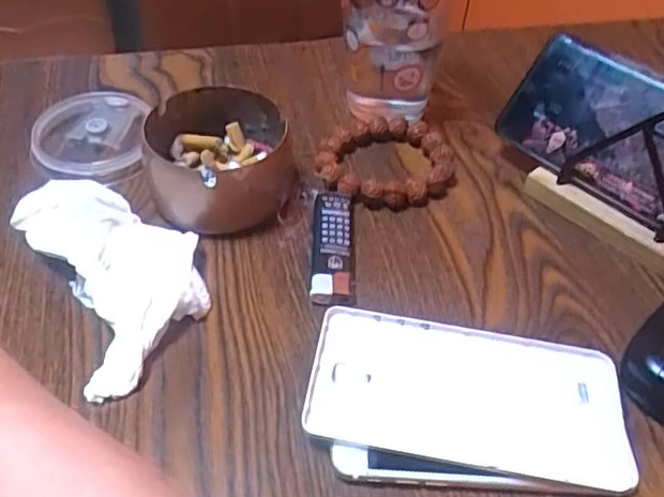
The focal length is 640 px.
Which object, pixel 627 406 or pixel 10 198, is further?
pixel 10 198

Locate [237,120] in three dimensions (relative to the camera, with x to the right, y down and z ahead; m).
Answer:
(-0.062, -0.083, 0.418)

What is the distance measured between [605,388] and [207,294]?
0.675ft

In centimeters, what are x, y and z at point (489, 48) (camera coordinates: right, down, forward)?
(13.2, -16.7, 54.0)

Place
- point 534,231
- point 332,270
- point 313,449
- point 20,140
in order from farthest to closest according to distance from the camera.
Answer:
point 20,140, point 534,231, point 332,270, point 313,449

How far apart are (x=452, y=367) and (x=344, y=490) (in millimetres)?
79

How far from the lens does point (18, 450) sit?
20.6 centimetres

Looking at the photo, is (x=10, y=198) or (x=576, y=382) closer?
(x=576, y=382)

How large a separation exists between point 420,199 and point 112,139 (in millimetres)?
206

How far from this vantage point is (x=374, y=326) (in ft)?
1.070

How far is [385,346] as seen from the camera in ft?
1.048

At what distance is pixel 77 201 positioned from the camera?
14.54 inches

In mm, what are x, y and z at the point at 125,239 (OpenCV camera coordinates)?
(-119, -5, 372)

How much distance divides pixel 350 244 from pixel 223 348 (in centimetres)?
9.6

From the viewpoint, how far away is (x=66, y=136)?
1.403 ft

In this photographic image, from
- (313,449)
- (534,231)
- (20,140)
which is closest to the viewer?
(313,449)

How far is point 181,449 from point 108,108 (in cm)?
25.8

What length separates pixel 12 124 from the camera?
448 millimetres

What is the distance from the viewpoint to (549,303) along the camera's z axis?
0.358 metres

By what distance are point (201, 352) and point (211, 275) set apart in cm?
5.3

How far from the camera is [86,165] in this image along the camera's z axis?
0.400 m

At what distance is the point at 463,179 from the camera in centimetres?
42.1

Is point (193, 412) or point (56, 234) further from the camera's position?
point (56, 234)
